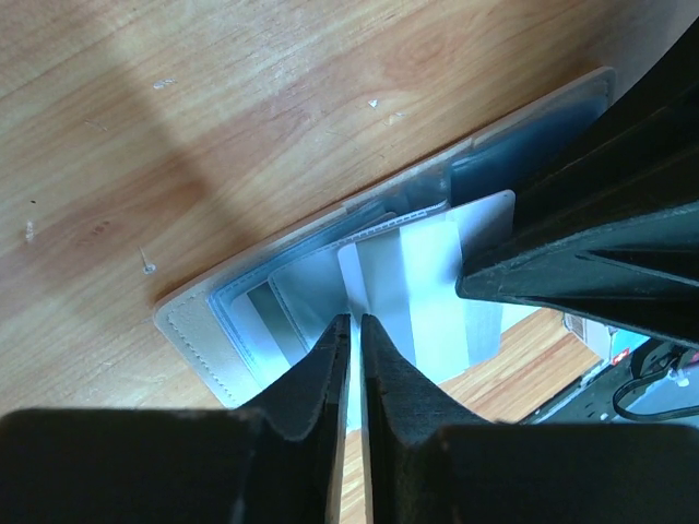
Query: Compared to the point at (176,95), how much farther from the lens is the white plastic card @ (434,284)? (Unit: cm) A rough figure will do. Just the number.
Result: 5
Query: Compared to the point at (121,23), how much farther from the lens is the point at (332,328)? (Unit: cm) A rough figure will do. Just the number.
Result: 4
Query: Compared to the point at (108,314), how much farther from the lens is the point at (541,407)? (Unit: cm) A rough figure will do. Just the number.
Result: 19
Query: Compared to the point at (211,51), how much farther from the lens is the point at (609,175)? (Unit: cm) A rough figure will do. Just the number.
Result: 4
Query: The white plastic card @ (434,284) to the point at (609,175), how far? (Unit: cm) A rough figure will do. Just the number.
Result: 6
